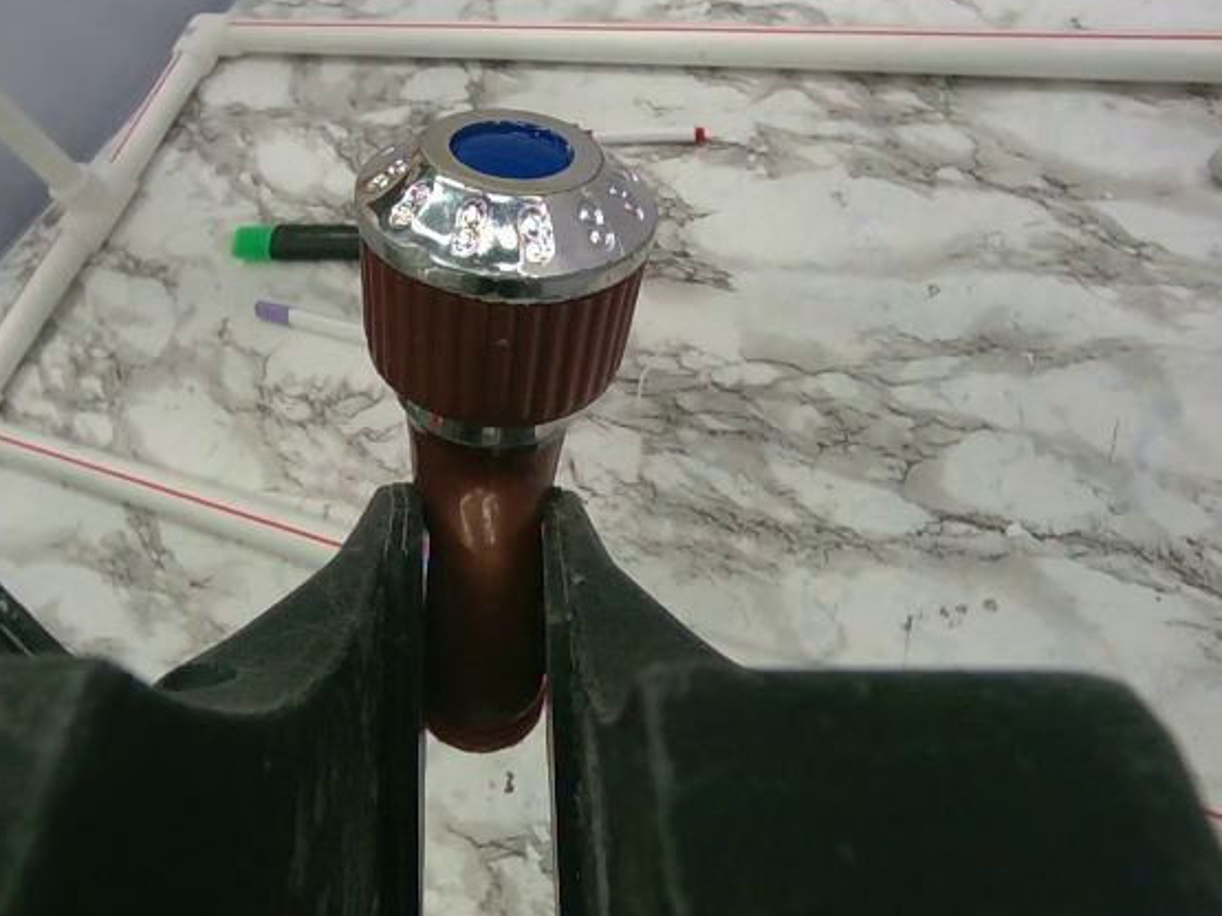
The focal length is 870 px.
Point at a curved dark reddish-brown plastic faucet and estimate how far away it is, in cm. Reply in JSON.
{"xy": [505, 232], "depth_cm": 9.5}
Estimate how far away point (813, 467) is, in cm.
42.8
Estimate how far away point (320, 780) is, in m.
0.073
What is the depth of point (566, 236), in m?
0.097
